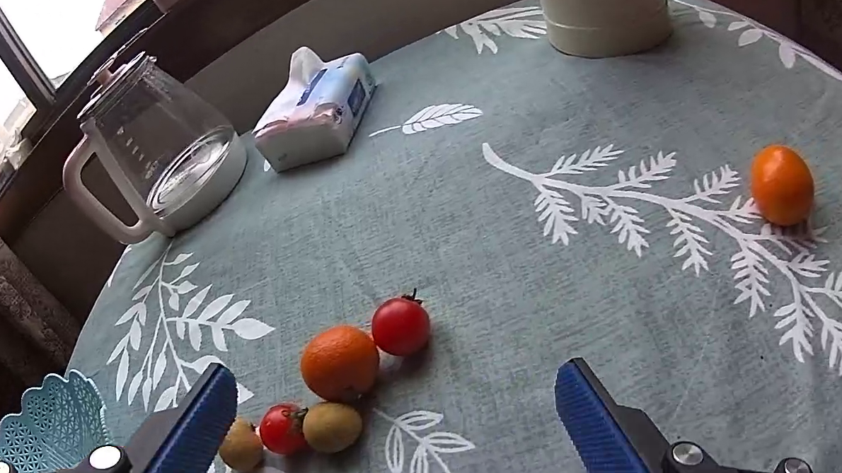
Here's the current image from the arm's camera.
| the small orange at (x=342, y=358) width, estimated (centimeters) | 4 |
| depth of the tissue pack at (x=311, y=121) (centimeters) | 38 |
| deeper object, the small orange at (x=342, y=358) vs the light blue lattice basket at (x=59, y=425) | light blue lattice basket |
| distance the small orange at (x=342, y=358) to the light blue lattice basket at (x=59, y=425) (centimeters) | 30 |
